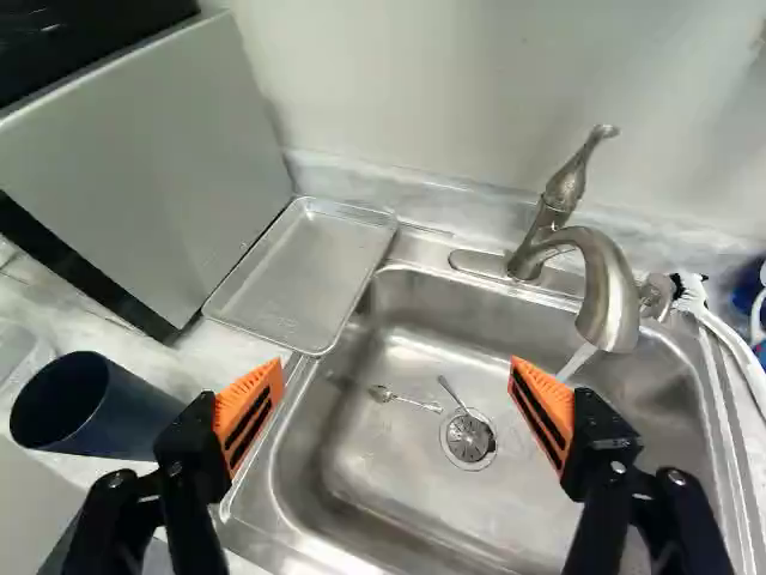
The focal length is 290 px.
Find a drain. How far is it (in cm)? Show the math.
Position in the image: (467, 431)
Edges: (441, 439), (494, 439)
Apparent size = 494 − 441 = 53 px
Actual size ≈ 10.7 cm
Distance = focal length × actual size ÷ apparent size = 290 × 10.7 ÷ 53 = 58.5 cm
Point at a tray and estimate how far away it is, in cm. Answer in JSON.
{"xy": [293, 292], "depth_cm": 50.3}
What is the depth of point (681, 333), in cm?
44.5
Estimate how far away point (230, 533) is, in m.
0.328
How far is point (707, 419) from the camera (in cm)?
37.8
